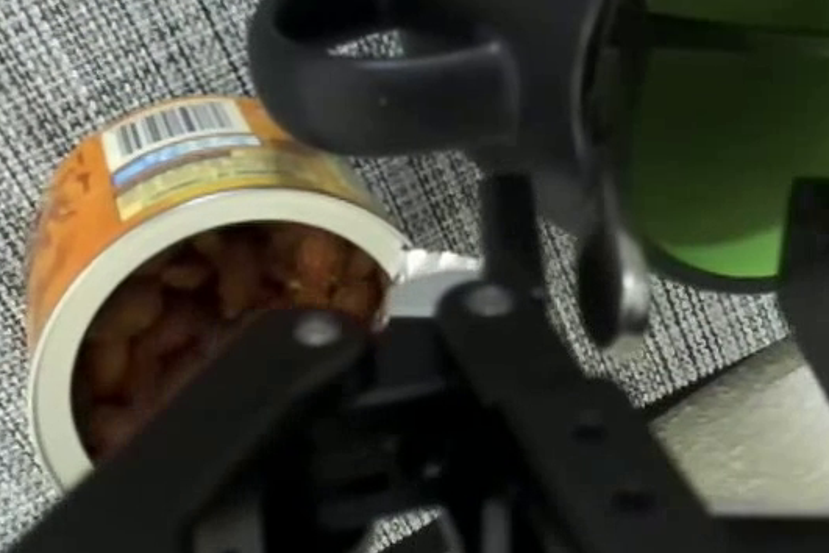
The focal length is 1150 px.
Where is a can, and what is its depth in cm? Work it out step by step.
Pixel: (195, 174)
Edges: (27, 338), (350, 167)
Apparent size = √((350 - 27)² + (338 - 167)²) = 365 px
True size ≈ 7.2 cm
Depth = focal length · true size / apparent size = 1150 · 7.2 / 365 = 22.7 cm
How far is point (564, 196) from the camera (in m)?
0.194
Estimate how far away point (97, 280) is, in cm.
21.1
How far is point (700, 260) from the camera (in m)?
0.190
